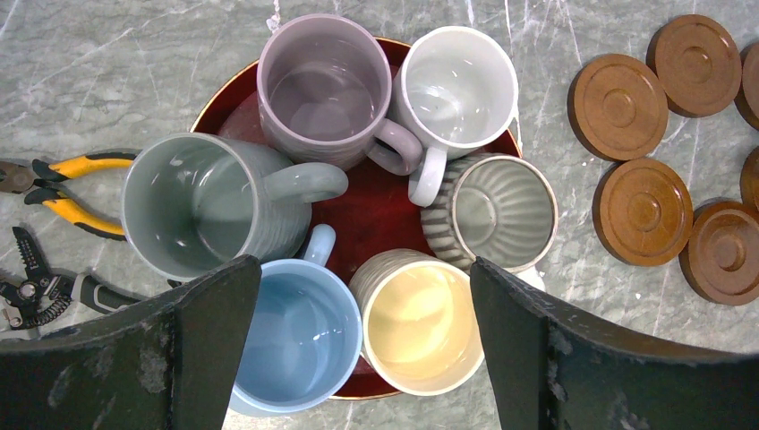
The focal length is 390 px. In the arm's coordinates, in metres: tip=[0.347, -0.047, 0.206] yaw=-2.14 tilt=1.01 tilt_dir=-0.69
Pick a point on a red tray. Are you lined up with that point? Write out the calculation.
Red tray: pixel (372, 215)
Where the gripper would land if lowered vertically: (331, 261)
Error right in the image ≈ 0.035 m
Error up in the image ≈ 0.042 m
Image right, in the arm's axes = (cos(yaw), sin(yaw)) = (cos(-2.14), sin(-2.14)) = (-0.539, -0.842)
Image up, in the arm's axes = (-sin(yaw), cos(yaw)) = (0.842, -0.539)
Move = error right × image right + error up × image up = 0.035 × (-0.539, -0.842) + 0.042 × (0.842, -0.539) = (0.016, -0.052) m
Target = tip + move = (0.347, -0.047) + (0.016, -0.052) = (0.363, -0.099) m
Length of the move = √(0.016² + (-0.052)²) = 0.054 m
Lined up (within 0.02 m)? 0.054 ≥ 0.02, so no
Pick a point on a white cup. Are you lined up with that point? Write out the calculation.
White cup: pixel (454, 82)
Where the gripper would land if lowered vertically: (331, 261)
Error right in the image ≈ 0.095 m
Error up in the image ≈ 0.150 m
Image right, in the arm's axes = (cos(yaw), sin(yaw)) = (cos(-2.14), sin(-2.14)) = (-0.539, -0.842)
Image up, in the arm's axes = (-sin(yaw), cos(yaw)) = (0.842, -0.539)
Move = error right × image right + error up × image up = 0.095 × (-0.539, -0.842) + 0.150 × (0.842, -0.539) = (0.075, -0.161) m
Target = tip + move = (0.347, -0.047) + (0.075, -0.161) = (0.422, -0.208) m
Length of the move = √(0.075² + (-0.161)²) = 0.178 m
Lined up (within 0.02 m)? 0.178 ≥ 0.02, so no
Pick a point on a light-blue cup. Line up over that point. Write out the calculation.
Light-blue cup: pixel (304, 339)
Where the gripper would land if lowered vertically: (331, 261)
Error right in the image ≈ -0.021 m
Error up in the image ≈ -0.063 m
Image right, in the arm's axes = (cos(yaw), sin(yaw)) = (cos(-2.14), sin(-2.14)) = (-0.539, -0.842)
Image up, in the arm's axes = (-sin(yaw), cos(yaw)) = (0.842, -0.539)
Move = error right × image right + error up × image up = -0.021 × (-0.539, -0.842) + (-0.063) × (0.842, -0.539) = (-0.042, 0.052) m
Target = tip + move = (0.347, -0.047) + (-0.042, 0.052) = (0.305, 0.005) m
Length of the move = √((-0.042)² + 0.052²) = 0.067 m
Lined up before the move (within 0.02 m)? 0.067 ≥ 0.02, so no
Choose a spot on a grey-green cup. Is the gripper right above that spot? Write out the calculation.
Grey-green cup: pixel (217, 197)
Where the gripper would land if lowered vertically: (331, 261)
Error right in the image ≈ -0.094 m
Error up in the image ≈ 0.050 m
Image right, in the arm's axes = (cos(yaw), sin(yaw)) = (cos(-2.14), sin(-2.14)) = (-0.539, -0.842)
Image up, in the arm's axes = (-sin(yaw), cos(yaw)) = (0.842, -0.539)
Move = error right × image right + error up × image up = -0.094 × (-0.539, -0.842) + 0.050 × (0.842, -0.539) = (0.093, 0.052) m
Target = tip + move = (0.347, -0.047) + (0.093, 0.052) = (0.440, 0.005) m
Length of the move = √(0.093² + 0.052²) = 0.107 m
Lined up (within 0.02 m)? 0.107 ≥ 0.02, so no
